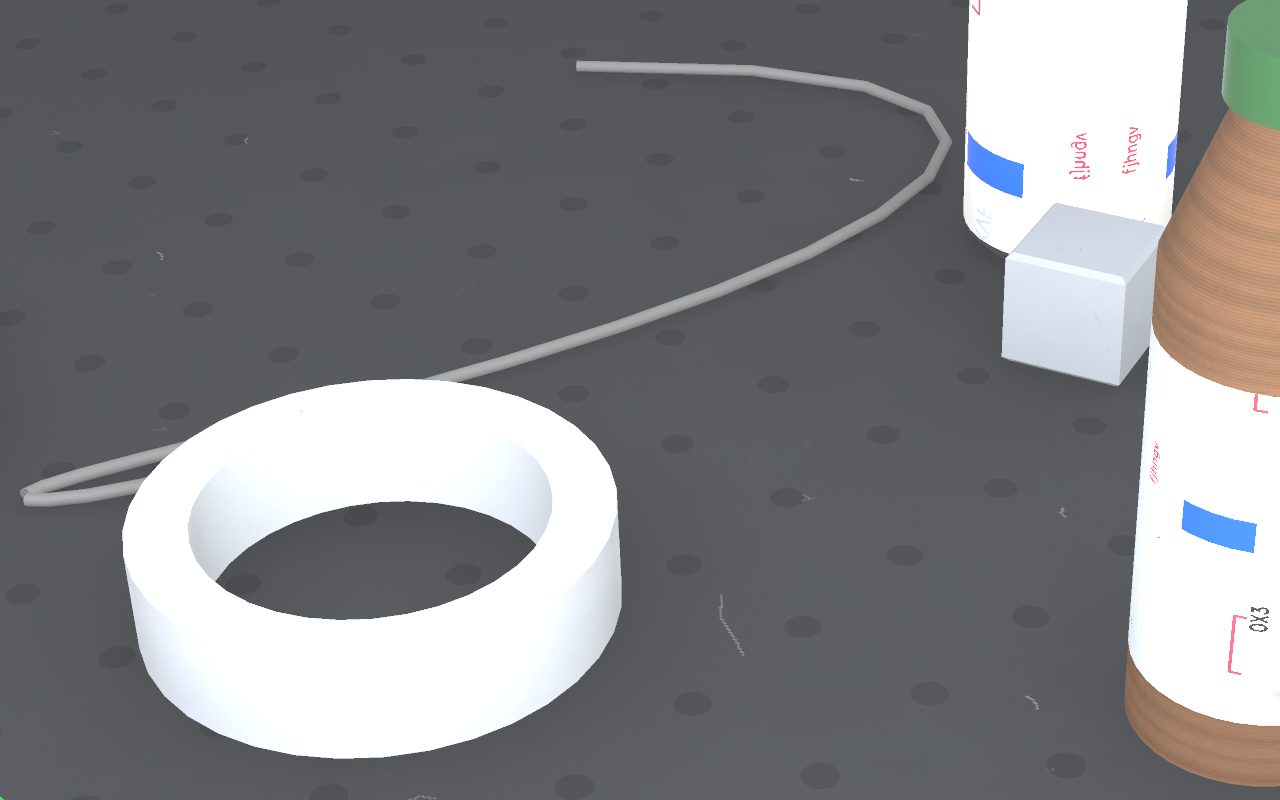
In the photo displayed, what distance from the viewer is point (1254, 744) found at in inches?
20.03

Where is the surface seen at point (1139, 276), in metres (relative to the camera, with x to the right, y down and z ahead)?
(0.116, -0.029, 0.627)

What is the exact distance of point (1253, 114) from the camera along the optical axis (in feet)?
1.489

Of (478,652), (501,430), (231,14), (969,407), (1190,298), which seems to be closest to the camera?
(1190,298)

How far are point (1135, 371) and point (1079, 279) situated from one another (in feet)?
0.103

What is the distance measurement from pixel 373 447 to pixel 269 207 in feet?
0.490

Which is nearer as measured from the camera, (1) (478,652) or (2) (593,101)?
(1) (478,652)

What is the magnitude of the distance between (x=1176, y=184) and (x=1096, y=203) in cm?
6.2

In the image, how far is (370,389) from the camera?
0.602 meters

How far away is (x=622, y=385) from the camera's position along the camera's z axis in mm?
645

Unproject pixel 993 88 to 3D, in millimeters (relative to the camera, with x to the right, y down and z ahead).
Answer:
(87, -77, 662)

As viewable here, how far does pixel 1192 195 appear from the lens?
472 mm

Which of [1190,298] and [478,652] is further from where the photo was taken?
[478,652]

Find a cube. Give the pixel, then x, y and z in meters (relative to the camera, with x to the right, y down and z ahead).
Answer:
(1081, 294), at (0.103, -0.025, 0.626)

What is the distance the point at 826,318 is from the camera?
667mm

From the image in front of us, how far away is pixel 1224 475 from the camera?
48.0 centimetres

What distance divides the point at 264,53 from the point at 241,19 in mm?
27

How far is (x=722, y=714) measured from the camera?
21.21 inches
